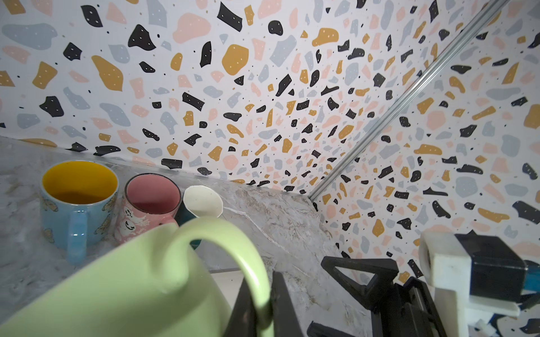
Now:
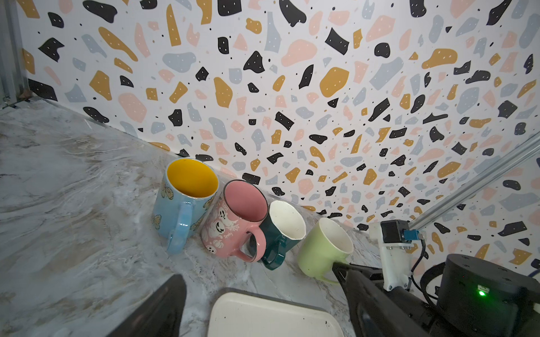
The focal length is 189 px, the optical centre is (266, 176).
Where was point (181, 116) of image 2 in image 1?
[59, 104]
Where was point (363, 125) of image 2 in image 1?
[272, 101]
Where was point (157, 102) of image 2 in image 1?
[14, 88]
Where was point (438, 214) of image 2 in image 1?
[343, 167]
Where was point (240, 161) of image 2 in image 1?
[154, 147]
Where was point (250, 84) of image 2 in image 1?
[142, 63]
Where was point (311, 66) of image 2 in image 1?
[208, 43]
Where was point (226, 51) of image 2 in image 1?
[98, 24]
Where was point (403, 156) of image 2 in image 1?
[310, 124]
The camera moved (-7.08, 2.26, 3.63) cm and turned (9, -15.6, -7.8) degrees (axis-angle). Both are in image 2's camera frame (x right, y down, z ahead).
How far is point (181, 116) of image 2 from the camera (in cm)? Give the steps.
Same point in image 1: (59, 104)
Lens distortion: small
Corrected for the turn = (59, 104) rotated by (-9, 15.6, 7.8) degrees = (160, 129)
Parallax in x = 160 - 181 = -21 px
Pixels from centre = 160 - 266 = -106 px
Depth = (focal length * move right - pixels from centre * move ahead) / parallax = (189 * (-7.08) - (-106) * 3.63) / (-21) = (-1338.12 - (-384.78)) / (-21) = -953.34 / (-21) = 45.4 cm
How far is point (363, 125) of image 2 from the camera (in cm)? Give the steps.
Same point in image 1: (272, 101)
Lens distortion: small
Corrected for the turn = (272, 101) rotated by (-9, 15.6, 7.8) degrees = (332, 136)
Parallax in x = 332 - 363 = -31 px
Pixels from centre = 332 - 266 = 66 px
Depth = (focal length * move right - pixels from centre * move ahead) / parallax = (189 * (-7.08) - 66 * 3.63) / (-31) = (-1338.12 - 239.58) / (-31) = -1577.7 / (-31) = 50.9 cm
